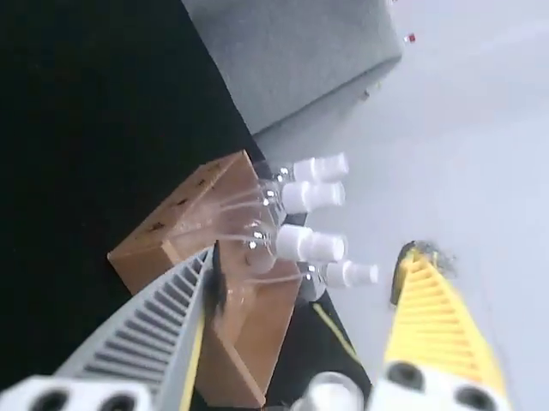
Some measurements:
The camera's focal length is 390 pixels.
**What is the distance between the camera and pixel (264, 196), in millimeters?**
310mm.

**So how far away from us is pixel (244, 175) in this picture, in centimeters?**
38cm.

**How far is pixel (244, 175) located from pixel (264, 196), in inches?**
3in.

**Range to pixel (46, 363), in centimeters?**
21cm.

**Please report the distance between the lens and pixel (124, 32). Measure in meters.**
0.34m.

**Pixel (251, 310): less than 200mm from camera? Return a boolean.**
False

